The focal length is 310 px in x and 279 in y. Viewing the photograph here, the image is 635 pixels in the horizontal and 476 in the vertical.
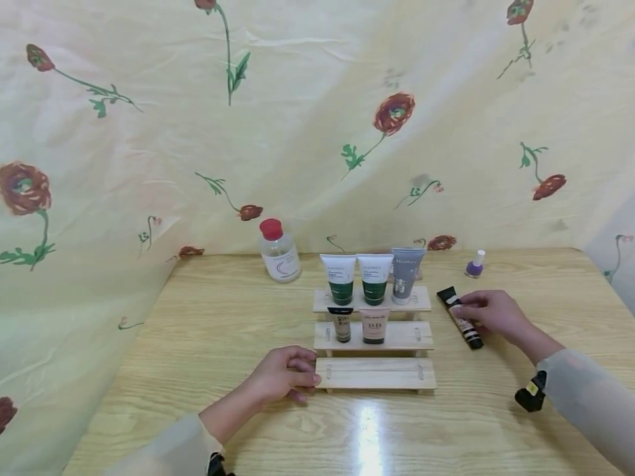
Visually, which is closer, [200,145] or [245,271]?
[200,145]

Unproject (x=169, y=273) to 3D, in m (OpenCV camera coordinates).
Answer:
(-0.364, 0.096, 0.795)

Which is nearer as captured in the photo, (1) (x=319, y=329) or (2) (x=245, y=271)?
(1) (x=319, y=329)

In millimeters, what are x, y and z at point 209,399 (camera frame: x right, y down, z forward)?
(-192, 318, 568)

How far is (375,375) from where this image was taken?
0.517 meters

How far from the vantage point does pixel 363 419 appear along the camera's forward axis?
0.496 m

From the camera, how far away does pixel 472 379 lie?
52.4cm

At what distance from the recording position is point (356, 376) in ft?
1.711

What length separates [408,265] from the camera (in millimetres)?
453

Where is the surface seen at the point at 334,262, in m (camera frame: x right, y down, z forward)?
(0.026, 0.041, 0.468)

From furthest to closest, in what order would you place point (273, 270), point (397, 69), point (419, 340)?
point (273, 270) > point (419, 340) > point (397, 69)

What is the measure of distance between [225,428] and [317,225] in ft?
1.467

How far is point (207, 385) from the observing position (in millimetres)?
586

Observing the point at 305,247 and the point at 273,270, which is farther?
the point at 305,247

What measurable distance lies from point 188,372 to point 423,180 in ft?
1.978

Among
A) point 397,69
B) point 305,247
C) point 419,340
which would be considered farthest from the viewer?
point 305,247

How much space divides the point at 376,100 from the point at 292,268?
1.348 ft

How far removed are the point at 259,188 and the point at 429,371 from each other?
0.481 m

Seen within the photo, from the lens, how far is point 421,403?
0.501m

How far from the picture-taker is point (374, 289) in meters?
0.510

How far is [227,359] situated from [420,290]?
0.394 meters

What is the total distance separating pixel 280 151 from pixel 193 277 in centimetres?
42.7

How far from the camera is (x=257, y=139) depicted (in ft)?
1.780
